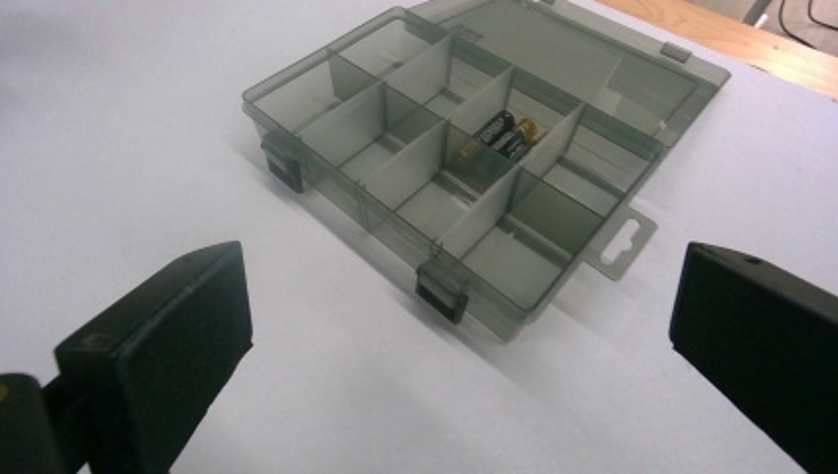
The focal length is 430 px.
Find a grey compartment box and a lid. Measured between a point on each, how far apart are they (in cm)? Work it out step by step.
Grey compartment box: at (370, 113), depth ≈ 25.6 cm
Lid: at (633, 74), depth ≈ 30.8 cm
Gap in the image plane ≈ 18.9 cm
Depth gap = 30.8 - 25.6 = 5.2 cm
Total distance = sqrt(gap in the image plane^2 + depth gap^2) = sqrt(18.9^2 + 5.2^2) = 19.6 cm
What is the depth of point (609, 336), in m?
0.208
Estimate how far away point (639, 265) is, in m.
0.230
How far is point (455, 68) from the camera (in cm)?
29.0
